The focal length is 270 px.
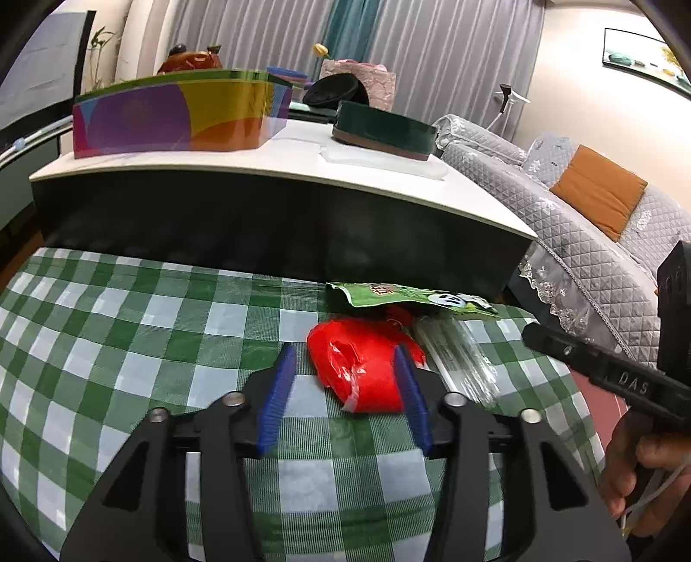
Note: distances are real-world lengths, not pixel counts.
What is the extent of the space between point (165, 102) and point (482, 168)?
1.245 m

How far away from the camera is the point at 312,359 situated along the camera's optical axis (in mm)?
182

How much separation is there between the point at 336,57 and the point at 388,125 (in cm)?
170.6

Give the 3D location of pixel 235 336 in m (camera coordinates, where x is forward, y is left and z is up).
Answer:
(0.180, 0.081, -0.040)

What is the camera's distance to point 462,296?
0.195m

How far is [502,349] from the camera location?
231mm

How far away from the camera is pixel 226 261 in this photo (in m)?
0.218

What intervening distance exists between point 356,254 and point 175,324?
16.0 centimetres

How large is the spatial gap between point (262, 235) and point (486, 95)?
2.381m

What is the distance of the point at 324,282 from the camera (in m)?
0.242

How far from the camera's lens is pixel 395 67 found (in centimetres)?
146.1

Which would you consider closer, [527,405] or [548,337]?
[548,337]

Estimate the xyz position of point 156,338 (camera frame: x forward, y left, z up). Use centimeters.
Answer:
(15.6, 13.9, -4.1)

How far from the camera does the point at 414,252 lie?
22.9cm

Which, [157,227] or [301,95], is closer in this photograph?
[157,227]

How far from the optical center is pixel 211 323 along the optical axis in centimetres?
18.3

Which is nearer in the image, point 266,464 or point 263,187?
point 266,464
